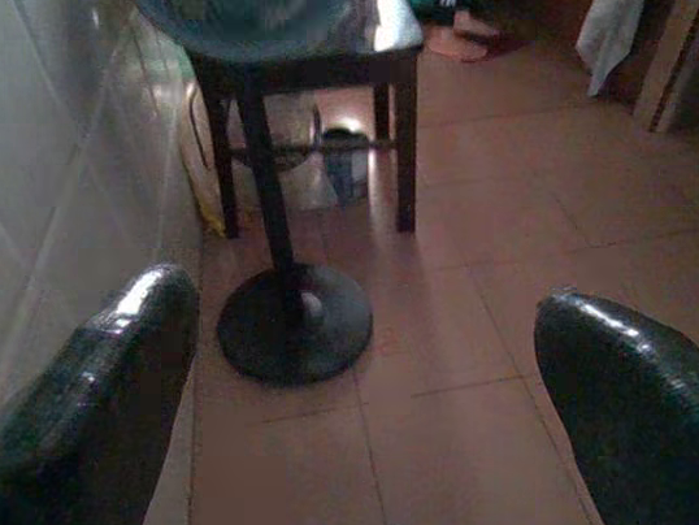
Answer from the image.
Between point (x=329, y=185) and point (x=420, y=40), the more distant from the lens is point (x=329, y=185).
Relative to the camera, point (x=285, y=390) sits at a depth of 88 cm.
Measured from the camera, point (x=396, y=234) is 112 cm away.
The depth of point (x=639, y=389) is 7 cm.
